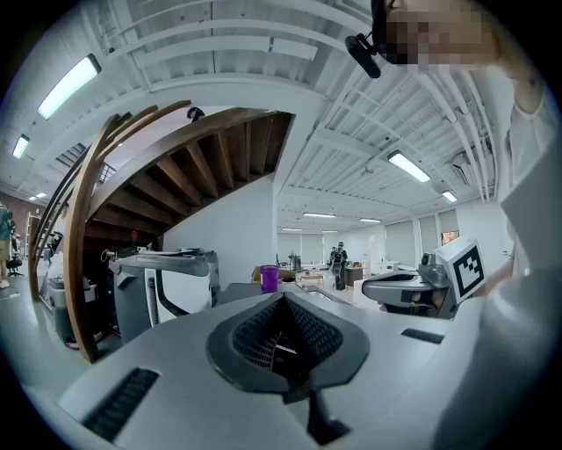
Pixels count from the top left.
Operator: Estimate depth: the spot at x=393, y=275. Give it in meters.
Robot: 0.19 m or so.
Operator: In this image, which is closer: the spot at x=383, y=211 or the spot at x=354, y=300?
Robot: The spot at x=354, y=300 sits closer.
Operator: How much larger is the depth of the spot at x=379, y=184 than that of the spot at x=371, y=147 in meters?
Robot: Looks like 1.03 m.
